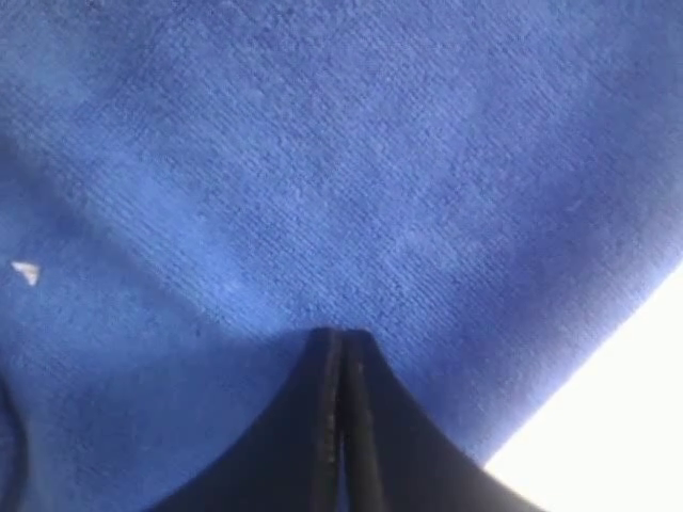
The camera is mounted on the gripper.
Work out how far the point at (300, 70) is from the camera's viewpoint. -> 0.102m
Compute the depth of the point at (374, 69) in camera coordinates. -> 0.104m
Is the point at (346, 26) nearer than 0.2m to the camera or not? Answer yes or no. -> Yes
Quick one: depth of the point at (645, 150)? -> 0.115m
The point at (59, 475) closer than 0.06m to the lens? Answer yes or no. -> No
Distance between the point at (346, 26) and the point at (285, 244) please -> 0.045m
